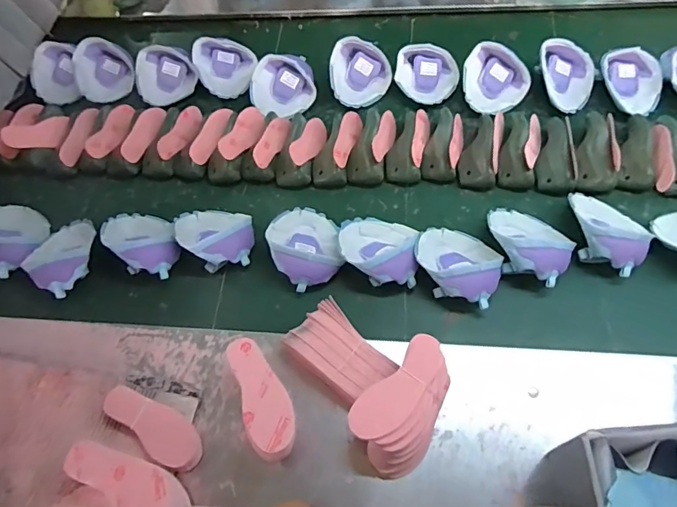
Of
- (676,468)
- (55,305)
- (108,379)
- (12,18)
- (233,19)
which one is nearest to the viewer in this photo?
(676,468)

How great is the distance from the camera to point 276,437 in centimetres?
55.5

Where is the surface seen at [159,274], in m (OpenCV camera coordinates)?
(-0.296, 0.035, 0.764)

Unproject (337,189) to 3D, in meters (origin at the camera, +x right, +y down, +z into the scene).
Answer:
(-0.003, -0.120, 0.864)

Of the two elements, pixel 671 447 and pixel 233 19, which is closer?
pixel 671 447

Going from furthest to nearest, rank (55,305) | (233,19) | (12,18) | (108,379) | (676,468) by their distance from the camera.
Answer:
(233,19), (12,18), (55,305), (108,379), (676,468)

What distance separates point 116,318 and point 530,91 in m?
0.884

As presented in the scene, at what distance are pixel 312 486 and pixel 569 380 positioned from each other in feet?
1.273

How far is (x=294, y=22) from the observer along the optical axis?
1103mm

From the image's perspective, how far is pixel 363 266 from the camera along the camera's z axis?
2.330ft

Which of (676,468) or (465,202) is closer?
(676,468)

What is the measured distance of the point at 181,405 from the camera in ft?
2.151

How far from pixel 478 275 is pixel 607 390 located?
0.779 ft

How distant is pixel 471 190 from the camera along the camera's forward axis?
83.2cm

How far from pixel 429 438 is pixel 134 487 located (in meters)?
0.371

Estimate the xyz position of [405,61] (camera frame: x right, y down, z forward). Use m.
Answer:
(0.135, -0.388, 0.930)

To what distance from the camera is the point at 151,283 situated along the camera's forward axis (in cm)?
78.4

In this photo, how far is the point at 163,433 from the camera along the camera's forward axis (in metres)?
0.615

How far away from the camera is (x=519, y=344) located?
70.8cm

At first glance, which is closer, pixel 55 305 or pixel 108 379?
pixel 108 379

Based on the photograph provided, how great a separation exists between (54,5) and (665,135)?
129.5 centimetres

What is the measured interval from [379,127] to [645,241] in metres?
0.475

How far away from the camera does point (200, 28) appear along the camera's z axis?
1152 mm
